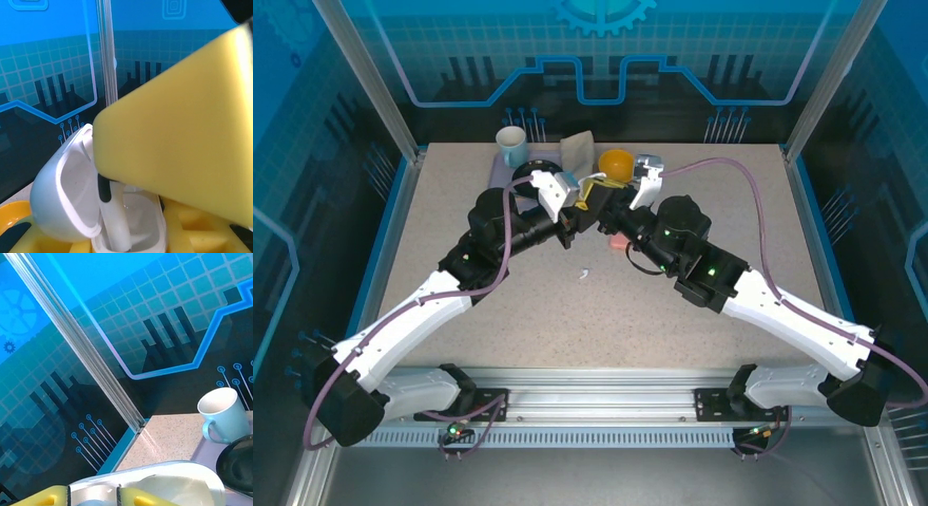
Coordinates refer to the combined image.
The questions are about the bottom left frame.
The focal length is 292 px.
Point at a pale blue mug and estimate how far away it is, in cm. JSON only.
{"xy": [220, 413], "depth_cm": 56.7}
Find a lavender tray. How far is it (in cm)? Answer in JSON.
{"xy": [208, 452], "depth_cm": 63.8}
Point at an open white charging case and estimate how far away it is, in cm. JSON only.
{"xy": [179, 490], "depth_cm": 9.5}
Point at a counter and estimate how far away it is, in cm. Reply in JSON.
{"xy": [157, 445], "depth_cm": 77.6}
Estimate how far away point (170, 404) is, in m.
0.831
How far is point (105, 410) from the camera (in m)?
0.905
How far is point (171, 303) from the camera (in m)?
0.617
